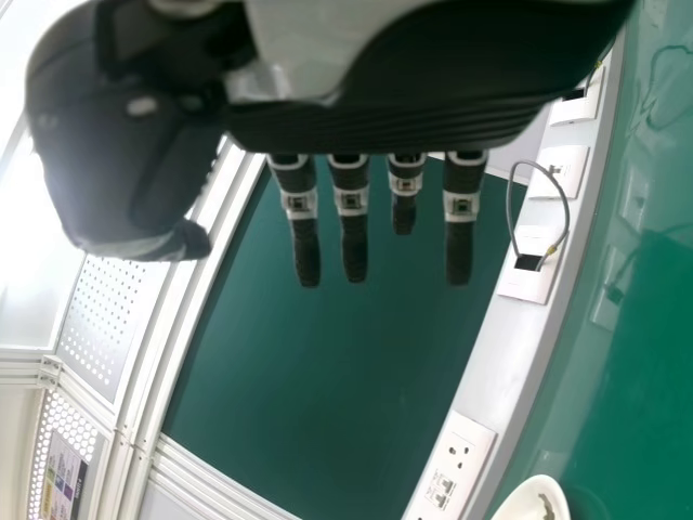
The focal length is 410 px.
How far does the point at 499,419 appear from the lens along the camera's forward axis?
48.8 centimetres

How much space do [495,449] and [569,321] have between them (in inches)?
7.29

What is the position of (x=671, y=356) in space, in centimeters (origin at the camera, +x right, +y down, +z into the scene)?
(18.0, 5.7, 20.1)

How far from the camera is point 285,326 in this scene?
65.4cm

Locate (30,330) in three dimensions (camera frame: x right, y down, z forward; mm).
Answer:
(-758, 158, 719)

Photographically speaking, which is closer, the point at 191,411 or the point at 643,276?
the point at 643,276

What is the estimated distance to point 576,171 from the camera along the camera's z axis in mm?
526

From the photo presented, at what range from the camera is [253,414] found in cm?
64.1

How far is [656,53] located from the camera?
0.396 metres

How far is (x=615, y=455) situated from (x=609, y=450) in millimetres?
14

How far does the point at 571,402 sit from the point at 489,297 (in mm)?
255

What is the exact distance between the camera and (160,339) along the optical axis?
68.9 centimetres

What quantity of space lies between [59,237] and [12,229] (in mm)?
122

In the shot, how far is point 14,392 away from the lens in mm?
703

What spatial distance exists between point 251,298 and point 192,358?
16.1 centimetres

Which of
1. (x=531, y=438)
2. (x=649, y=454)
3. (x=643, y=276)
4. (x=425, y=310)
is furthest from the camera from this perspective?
(x=425, y=310)

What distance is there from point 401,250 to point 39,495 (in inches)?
43.50

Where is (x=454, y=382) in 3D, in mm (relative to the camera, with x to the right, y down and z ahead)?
(126, 181, 582)

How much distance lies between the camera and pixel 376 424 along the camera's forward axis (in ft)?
1.958

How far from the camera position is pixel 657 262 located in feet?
0.883

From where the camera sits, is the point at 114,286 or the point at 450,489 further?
the point at 114,286

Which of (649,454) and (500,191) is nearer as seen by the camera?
(649,454)

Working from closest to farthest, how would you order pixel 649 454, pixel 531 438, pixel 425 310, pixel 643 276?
pixel 649 454 < pixel 643 276 < pixel 531 438 < pixel 425 310
